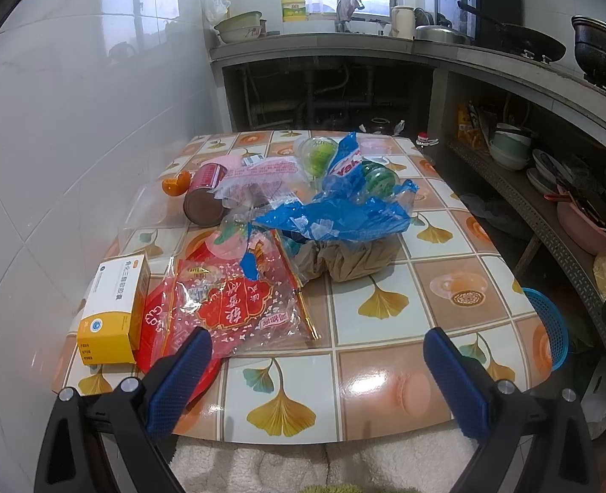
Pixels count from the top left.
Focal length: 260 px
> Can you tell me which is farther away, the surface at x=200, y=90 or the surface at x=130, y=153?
surface at x=200, y=90
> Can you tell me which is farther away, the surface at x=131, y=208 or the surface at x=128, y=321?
surface at x=131, y=208
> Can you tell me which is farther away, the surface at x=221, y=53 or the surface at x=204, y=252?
surface at x=221, y=53
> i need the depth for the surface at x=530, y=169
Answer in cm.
63.7
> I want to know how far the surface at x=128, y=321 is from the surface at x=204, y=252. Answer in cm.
13.0
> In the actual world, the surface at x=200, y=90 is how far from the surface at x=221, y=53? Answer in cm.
25.7
